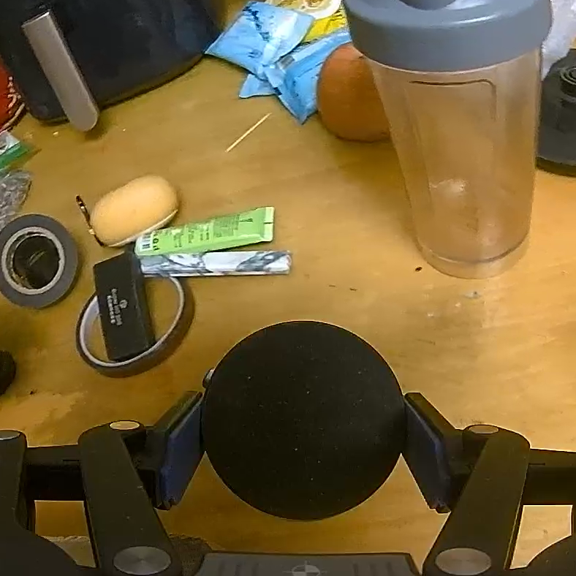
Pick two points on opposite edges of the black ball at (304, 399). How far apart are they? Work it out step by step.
Actual span ≈ 4.9 cm
Edge pixels: (304, 321), (304, 519)
Span in pixels = 519 - 321 = 198 px
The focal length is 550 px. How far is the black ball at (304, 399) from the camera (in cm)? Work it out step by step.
Distance = focal length × actual span / span in pixels = 550 × 4.9 / 198 = 13.6 cm
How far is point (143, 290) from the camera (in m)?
0.36
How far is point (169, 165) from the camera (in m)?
0.47
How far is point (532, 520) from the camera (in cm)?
22.2
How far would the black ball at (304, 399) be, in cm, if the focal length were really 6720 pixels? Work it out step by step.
Distance = focal length × actual span / span in pixels = 6720 × 4.9 / 198 = 166.3 cm
